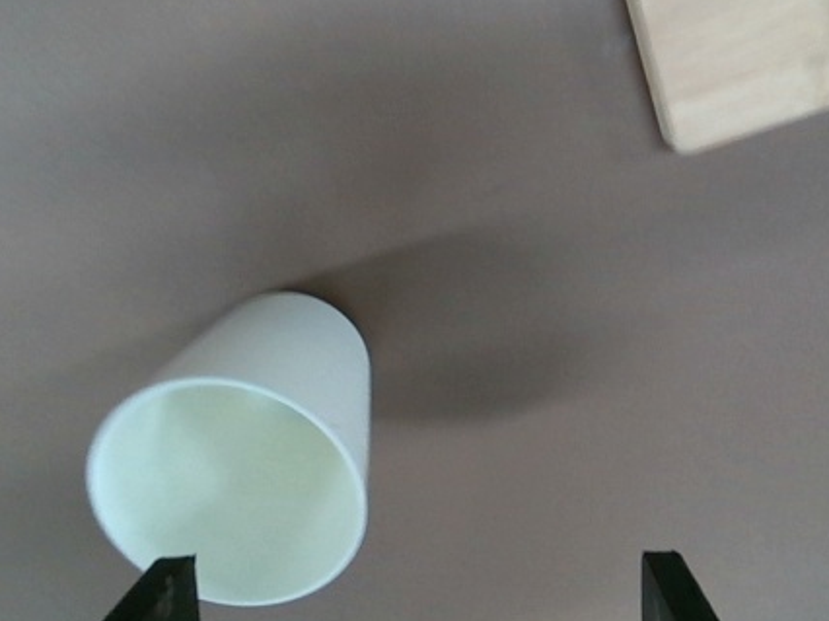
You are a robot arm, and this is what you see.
Query: in gripper frame, up/down to the wooden cutting board near (779, 14)?
A: up: 13.3 centimeters B: down: 13.3 centimeters
Result: A
Query: Is the gripper to the left of the white cup near (234, 464) in the image?
A: Yes B: No
Result: B
Query: left or right to line up w/ the wooden cutting board near (779, 14)?
A: right B: left
Result: A
Query: how much further forward from the jaw tips to the white cup near (234, 464)
A: 9.1 centimeters B: 2.9 centimeters C: 5.2 centimeters D: 16.1 centimeters
Result: A
Query: How far away from the viewer does the wooden cutting board near (779, 14) sit?
A: 10.7 centimeters B: 21.7 centimeters
Result: B
